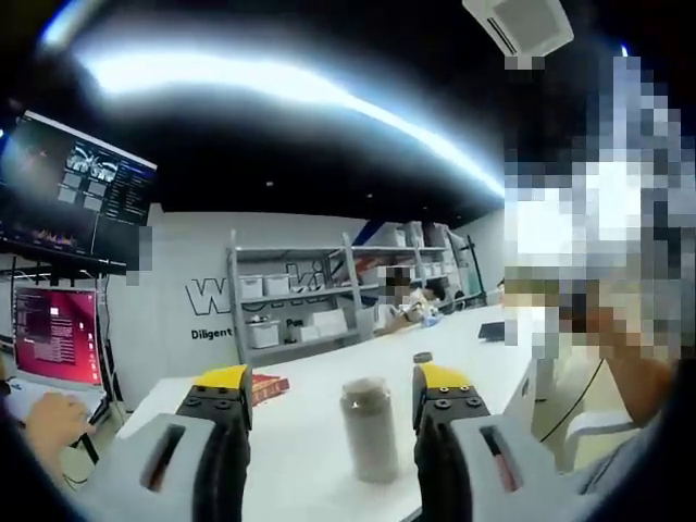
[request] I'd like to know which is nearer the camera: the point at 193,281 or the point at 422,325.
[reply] the point at 422,325
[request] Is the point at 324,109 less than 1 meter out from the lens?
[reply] nope
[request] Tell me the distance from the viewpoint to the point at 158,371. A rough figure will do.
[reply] about 1.8 meters
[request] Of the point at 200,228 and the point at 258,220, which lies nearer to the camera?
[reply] the point at 200,228
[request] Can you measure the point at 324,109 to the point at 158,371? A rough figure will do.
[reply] about 3.4 meters
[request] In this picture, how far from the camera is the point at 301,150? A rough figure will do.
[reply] about 2.3 meters
